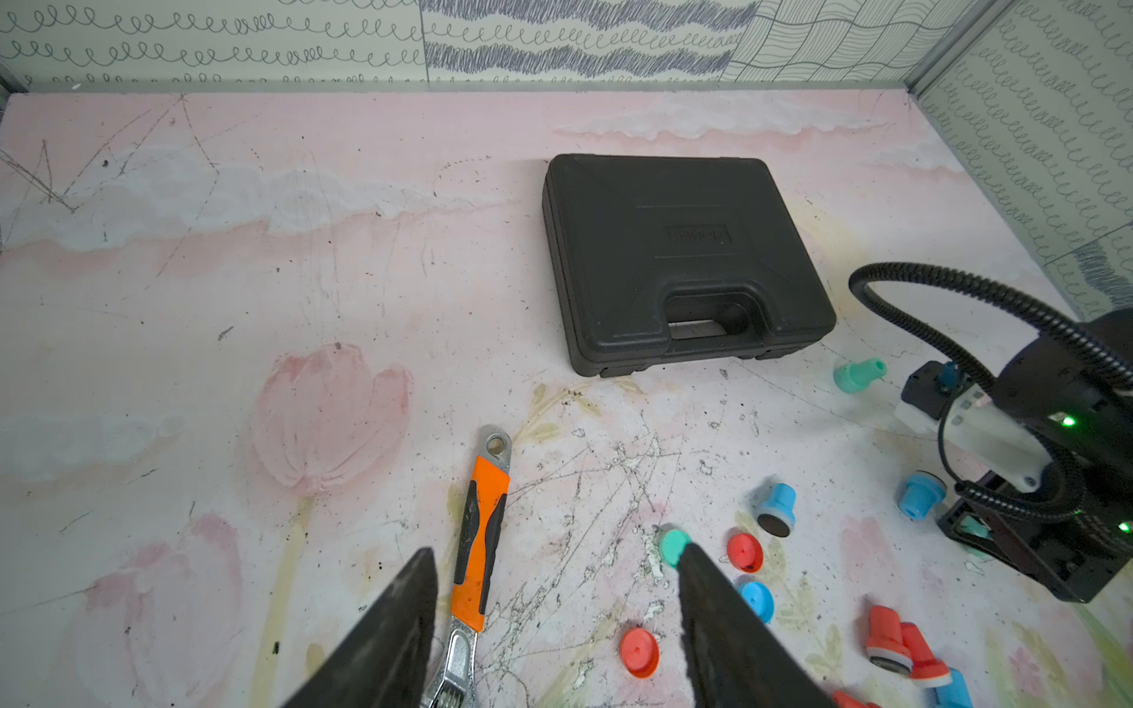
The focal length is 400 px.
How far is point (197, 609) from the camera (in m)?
0.243
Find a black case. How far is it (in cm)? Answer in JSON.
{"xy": [674, 242], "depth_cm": 34.0}
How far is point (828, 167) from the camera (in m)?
0.529
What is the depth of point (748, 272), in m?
0.341
